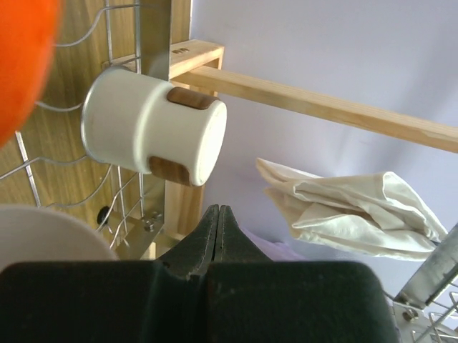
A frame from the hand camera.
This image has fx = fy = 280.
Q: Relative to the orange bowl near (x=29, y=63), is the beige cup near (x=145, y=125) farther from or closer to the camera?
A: farther
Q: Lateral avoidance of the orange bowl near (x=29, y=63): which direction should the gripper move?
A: right
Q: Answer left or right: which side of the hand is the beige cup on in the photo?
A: left
